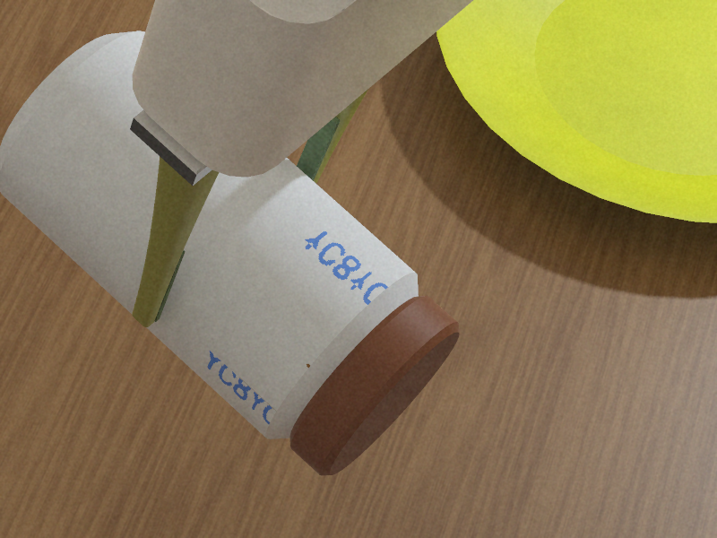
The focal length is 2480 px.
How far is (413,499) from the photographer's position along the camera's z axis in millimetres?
798

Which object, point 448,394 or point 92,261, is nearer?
point 92,261

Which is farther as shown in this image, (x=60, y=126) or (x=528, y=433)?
(x=528, y=433)

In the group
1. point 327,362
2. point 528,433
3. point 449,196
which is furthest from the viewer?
point 449,196

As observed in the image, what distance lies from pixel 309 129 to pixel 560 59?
14.41 inches

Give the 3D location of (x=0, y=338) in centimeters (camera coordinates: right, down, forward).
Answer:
(-11.8, 2.3, 82.2)

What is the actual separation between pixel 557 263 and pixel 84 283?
166 millimetres

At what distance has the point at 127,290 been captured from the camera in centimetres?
68.8

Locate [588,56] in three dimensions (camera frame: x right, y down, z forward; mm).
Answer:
(87, -81, 941)

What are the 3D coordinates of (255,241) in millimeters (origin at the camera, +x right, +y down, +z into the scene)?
(-28, -7, 672)

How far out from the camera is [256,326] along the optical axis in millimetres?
670

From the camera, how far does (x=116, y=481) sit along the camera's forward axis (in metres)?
0.789

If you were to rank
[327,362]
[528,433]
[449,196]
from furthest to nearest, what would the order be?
[449,196] > [528,433] > [327,362]

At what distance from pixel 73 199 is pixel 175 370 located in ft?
0.486

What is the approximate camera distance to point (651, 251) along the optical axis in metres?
0.883

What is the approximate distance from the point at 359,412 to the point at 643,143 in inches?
11.10

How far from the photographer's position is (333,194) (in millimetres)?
883

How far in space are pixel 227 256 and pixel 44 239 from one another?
0.640 ft

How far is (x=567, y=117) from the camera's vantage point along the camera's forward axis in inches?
36.14

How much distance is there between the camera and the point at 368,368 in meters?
0.666

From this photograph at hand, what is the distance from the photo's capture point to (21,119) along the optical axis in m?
0.689

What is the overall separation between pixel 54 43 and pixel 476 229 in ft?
0.568

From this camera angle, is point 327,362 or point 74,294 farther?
point 74,294
